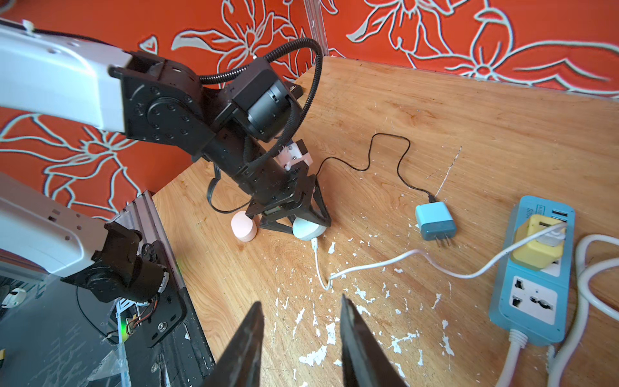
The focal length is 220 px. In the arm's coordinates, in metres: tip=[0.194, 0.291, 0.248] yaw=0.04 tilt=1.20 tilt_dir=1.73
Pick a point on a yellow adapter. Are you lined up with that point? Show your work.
Yellow adapter: at (535, 248)
Where the gripper would land if it went straight down: (359, 363)
Offset right in the picture: about 0.194 m
Offset up in the picture: about 0.077 m
Picture right, in the arm's axes = (cos(yaw), sin(yaw)) = (cos(0.04), sin(0.04)) = (0.999, 0.040)
Picture up, in the arm's axes = (-sin(yaw), cos(yaw)) = (-0.040, 0.999)
Move = offset right * picture right + offset up * picture up = 0.194 * (0.999, 0.040) + 0.077 * (-0.040, 0.999) = (0.191, 0.085) m
Goal = tip + move = (0.194, 0.291) + (0.191, 0.085) = (0.385, 0.376) m
Distance to move = sqrt(0.191^2 + 0.085^2) = 0.209 m
Lined up (within 0.02 m)? 0.209 >= 0.02, so no
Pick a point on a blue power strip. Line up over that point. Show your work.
Blue power strip: at (532, 292)
Where the gripper would land if it went straight down: (359, 363)
Offset right in the picture: about 0.194 m
Offset up in the picture: about 0.051 m
Picture right, in the arm's axes = (cos(yaw), sin(yaw)) = (cos(0.04), sin(0.04)) = (0.999, 0.040)
Picture up, in the arm's axes = (-sin(yaw), cos(yaw)) = (-0.040, 0.999)
Move = offset right * picture right + offset up * picture up = 0.194 * (0.999, 0.040) + 0.051 * (-0.040, 0.999) = (0.192, 0.059) m
Goal = tip + move = (0.194, 0.291) + (0.192, 0.059) = (0.386, 0.350) m
Distance to move = sqrt(0.192^2 + 0.059^2) = 0.201 m
Lined up to begin with (within 0.02 m)? 0.201 >= 0.02, so no
